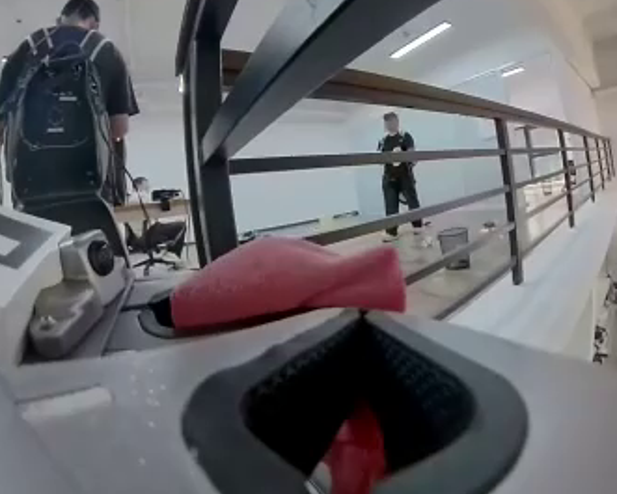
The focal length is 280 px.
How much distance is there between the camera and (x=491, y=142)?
131.18 inches

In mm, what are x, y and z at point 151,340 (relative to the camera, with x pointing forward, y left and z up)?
(117, 65, -41)

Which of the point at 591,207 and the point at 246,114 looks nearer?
the point at 246,114

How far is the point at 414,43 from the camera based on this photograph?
313.4cm

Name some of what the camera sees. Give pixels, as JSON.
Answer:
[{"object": "small bin", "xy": [455, 241]}]

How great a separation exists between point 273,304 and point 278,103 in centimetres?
12.4

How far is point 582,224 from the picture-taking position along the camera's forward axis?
1706 millimetres

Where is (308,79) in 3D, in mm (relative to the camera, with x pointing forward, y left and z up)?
(134, 3, 89)

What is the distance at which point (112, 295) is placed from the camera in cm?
13.6

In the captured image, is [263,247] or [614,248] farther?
[614,248]

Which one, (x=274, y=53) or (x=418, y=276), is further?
(x=418, y=276)

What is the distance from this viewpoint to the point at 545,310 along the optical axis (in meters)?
0.90

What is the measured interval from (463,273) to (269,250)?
2004 mm

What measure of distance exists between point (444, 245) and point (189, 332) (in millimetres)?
2022

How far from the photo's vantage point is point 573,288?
999mm

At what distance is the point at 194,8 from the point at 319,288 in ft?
1.36

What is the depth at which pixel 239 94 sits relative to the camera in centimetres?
18.1

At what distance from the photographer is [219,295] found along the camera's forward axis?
12.9 cm
